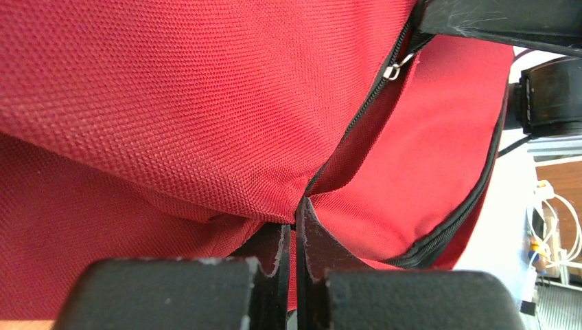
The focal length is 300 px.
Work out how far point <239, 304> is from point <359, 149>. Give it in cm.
About 14.2 cm apart.

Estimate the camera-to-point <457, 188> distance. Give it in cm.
Roughly 24.9 cm.

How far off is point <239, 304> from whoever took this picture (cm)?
Close to 3.1 cm.

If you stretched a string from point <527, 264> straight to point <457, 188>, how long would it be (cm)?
Approximately 55.8 cm.

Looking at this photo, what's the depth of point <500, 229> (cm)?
53.3 cm from the camera.

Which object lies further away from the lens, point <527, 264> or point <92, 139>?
Point <527, 264> lies farther out.

